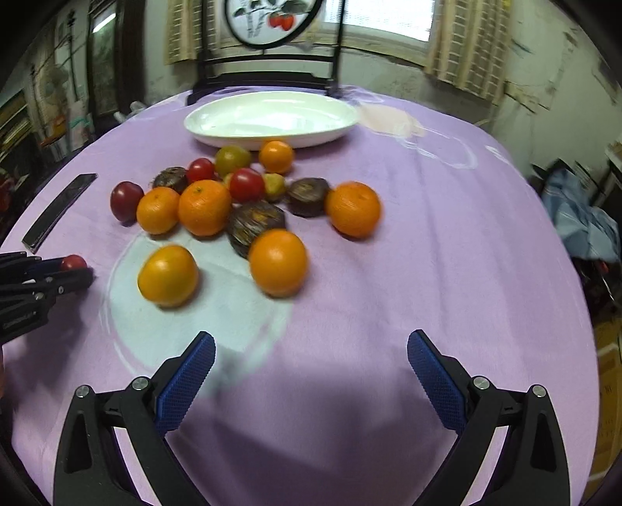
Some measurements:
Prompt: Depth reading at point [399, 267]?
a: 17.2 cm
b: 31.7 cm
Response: a: 17.2 cm

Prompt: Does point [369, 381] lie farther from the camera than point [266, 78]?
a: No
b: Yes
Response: a: No

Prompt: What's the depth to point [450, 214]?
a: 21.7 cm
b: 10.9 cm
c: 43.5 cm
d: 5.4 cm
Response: a: 21.7 cm

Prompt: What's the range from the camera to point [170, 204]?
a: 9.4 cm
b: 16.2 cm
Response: b: 16.2 cm

